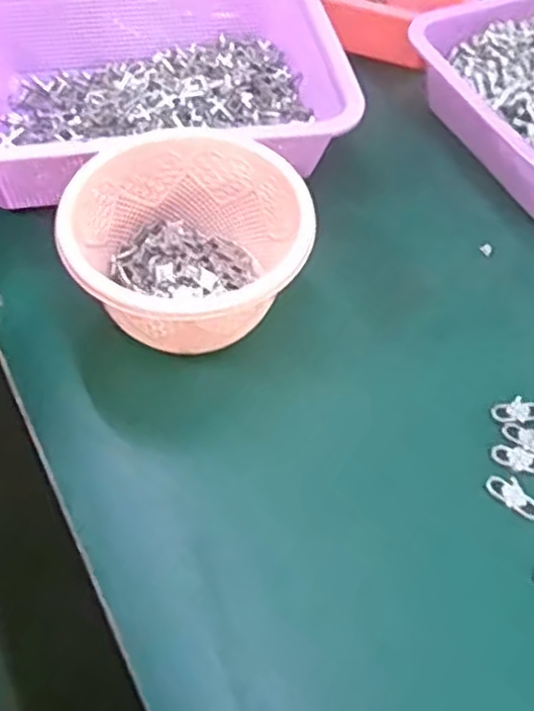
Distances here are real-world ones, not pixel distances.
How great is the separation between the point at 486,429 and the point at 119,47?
448 mm

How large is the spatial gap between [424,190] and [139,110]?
0.780 feet

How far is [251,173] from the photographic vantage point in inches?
19.08

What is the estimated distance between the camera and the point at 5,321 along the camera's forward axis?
495 millimetres

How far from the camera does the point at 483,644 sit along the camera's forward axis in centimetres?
40.0

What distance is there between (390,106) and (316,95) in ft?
0.329

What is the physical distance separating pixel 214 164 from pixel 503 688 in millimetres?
341

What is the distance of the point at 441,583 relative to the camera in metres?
0.419

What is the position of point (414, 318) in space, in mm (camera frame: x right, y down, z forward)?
(102, -30, 509)

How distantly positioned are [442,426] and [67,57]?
1.453 ft

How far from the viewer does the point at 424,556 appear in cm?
42.8

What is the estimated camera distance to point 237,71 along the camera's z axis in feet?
1.991

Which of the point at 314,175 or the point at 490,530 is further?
the point at 314,175

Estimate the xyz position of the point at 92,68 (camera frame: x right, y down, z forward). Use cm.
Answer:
(-15.6, -25.9, 62.6)

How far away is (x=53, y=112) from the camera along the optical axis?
59.1 cm

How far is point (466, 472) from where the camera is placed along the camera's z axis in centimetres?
45.2

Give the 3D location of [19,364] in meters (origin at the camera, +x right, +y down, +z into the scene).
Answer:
(-0.156, 0.001, 0.476)

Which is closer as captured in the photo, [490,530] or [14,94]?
[490,530]

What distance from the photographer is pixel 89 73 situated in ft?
2.038

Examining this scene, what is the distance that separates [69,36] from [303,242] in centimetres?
33.8
